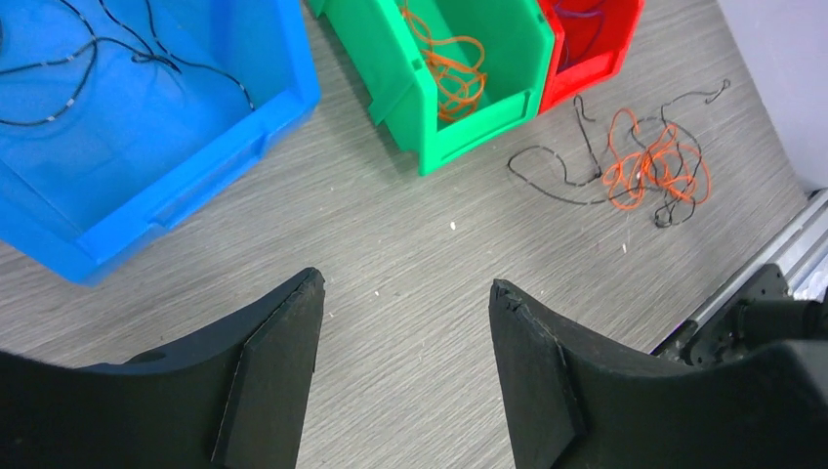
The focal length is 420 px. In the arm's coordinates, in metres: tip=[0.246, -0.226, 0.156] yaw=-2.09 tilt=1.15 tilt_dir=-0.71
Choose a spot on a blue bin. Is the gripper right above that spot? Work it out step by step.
Blue bin: pixel (113, 170)
Spot straight below the gripper: (322, 310)
Offset right in the image ~ -0.125 m
Offset up in the image ~ 0.075 m
Image right, in the arm's axes = (cos(yaw), sin(yaw)) = (cos(-2.09), sin(-2.09)) = (-0.496, -0.868)
Image up, in the arm's axes = (-sin(yaw), cos(yaw)) = (0.868, -0.496)
Move = offset right * image right + offset up * image up = -0.125 * (-0.496, -0.868) + 0.075 * (0.868, -0.496) = (0.127, 0.071) m
New position = tip + move = (0.246, -0.226) + (0.127, 0.071) = (0.373, -0.155) m
Length of the move = sqrt(0.127**2 + 0.071**2) = 0.145 m
Lined up (within 0.02 m)? 0.145 >= 0.02, so no
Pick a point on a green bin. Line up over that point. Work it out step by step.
Green bin: pixel (504, 23)
Spot straight below the gripper: (322, 310)
Offset right in the image ~ 0.112 m
Offset up in the image ~ 0.213 m
Image right, in the arm's axes = (cos(yaw), sin(yaw)) = (cos(-2.09), sin(-2.09)) = (-0.496, -0.868)
Image up, in the arm's axes = (-sin(yaw), cos(yaw)) = (0.868, -0.496)
Move = offset right * image right + offset up * image up = 0.112 * (-0.496, -0.868) + 0.213 * (0.868, -0.496) = (0.129, -0.203) m
New position = tip + move = (0.246, -0.226) + (0.129, -0.203) = (0.375, -0.429) m
Length of the move = sqrt(0.129**2 + (-0.203)**2) = 0.241 m
Lined up already (within 0.02 m)? 0.241 >= 0.02, so no
